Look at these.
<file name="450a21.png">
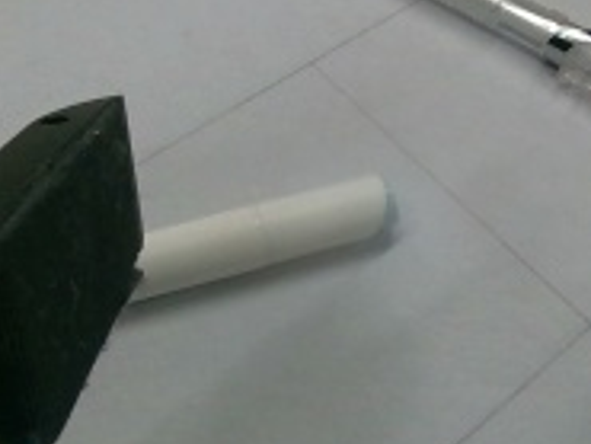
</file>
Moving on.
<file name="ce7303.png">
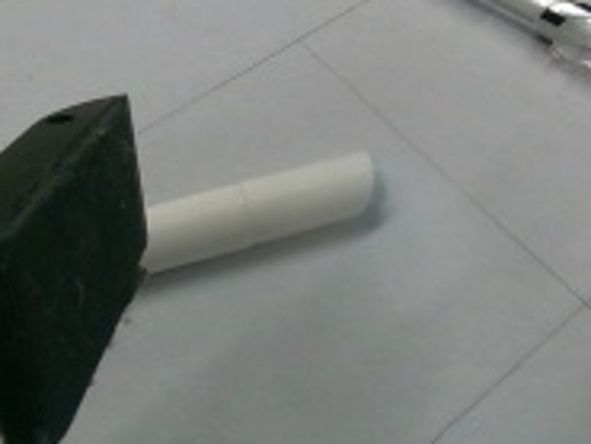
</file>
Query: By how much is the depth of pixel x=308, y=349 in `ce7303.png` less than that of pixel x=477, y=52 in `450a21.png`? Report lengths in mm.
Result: 43
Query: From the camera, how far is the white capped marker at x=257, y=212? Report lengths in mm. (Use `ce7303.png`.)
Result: 138
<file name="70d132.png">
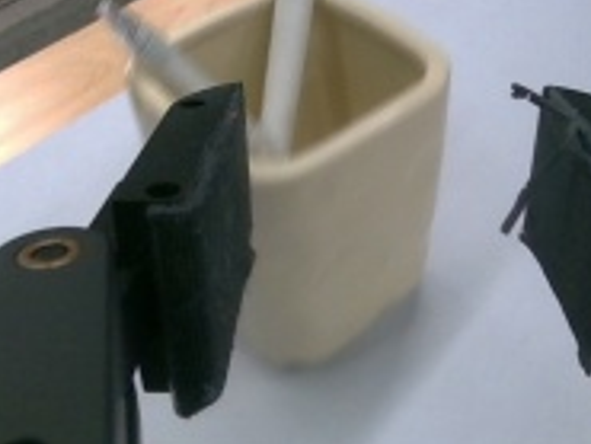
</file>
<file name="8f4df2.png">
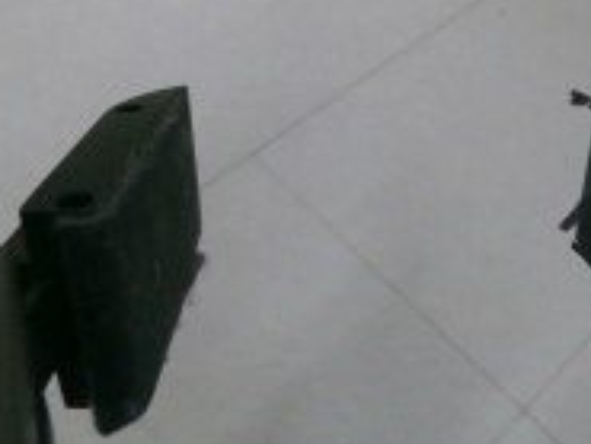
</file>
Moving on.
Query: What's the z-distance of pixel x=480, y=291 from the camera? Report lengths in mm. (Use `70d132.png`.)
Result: 280
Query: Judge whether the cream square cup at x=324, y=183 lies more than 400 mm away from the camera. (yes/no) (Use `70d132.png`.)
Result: No
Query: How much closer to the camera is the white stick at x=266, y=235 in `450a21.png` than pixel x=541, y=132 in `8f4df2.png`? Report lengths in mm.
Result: 46
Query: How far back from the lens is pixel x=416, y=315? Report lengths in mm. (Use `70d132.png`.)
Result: 275
